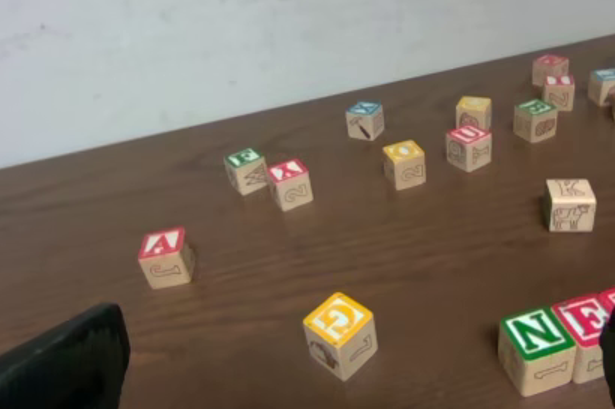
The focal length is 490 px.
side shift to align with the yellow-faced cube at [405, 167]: right 4 cm
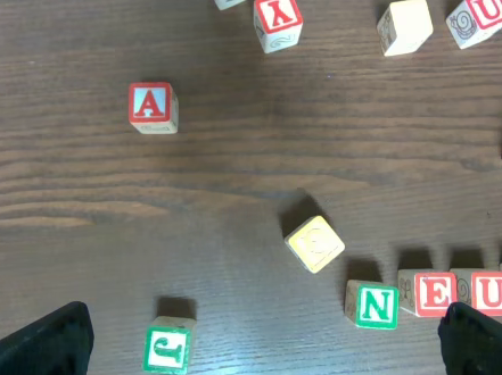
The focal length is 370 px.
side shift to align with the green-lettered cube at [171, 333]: left 6 cm
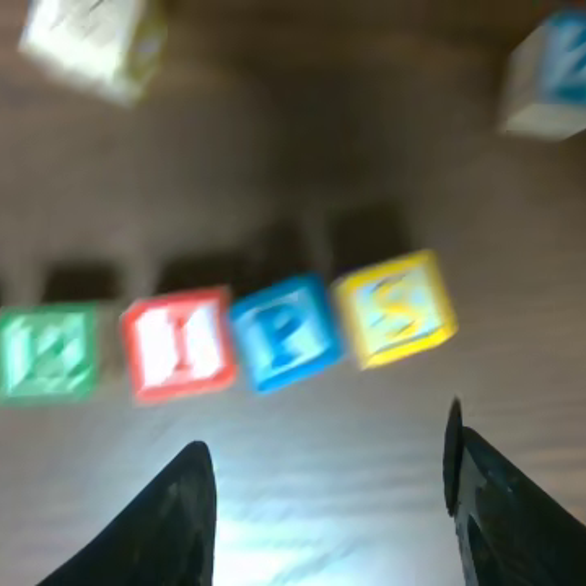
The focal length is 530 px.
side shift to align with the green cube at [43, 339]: left 8 cm
